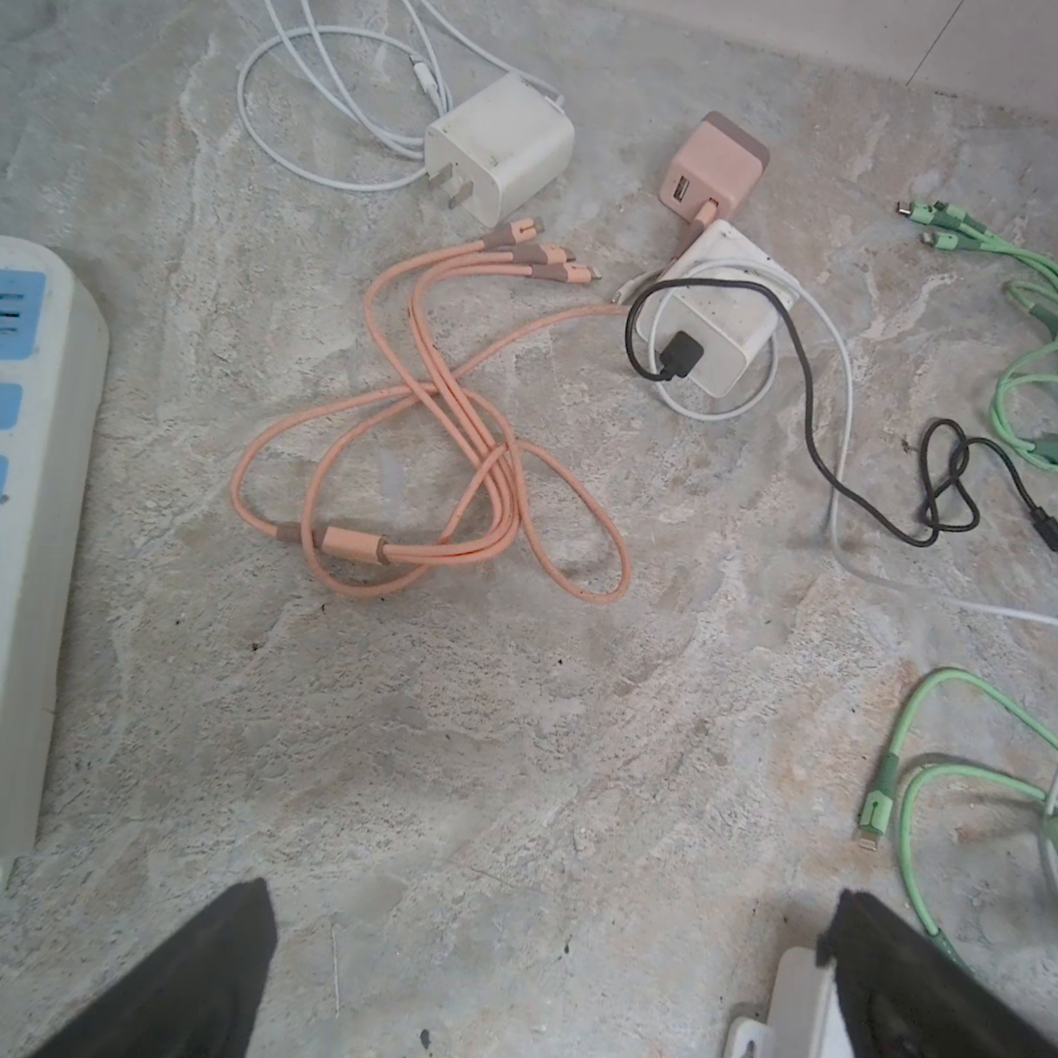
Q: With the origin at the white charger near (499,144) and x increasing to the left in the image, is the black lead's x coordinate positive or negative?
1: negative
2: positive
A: 1
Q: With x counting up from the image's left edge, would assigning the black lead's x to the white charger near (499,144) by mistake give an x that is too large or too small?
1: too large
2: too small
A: 1
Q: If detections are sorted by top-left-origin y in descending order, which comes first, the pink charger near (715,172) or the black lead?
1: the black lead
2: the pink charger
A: 1
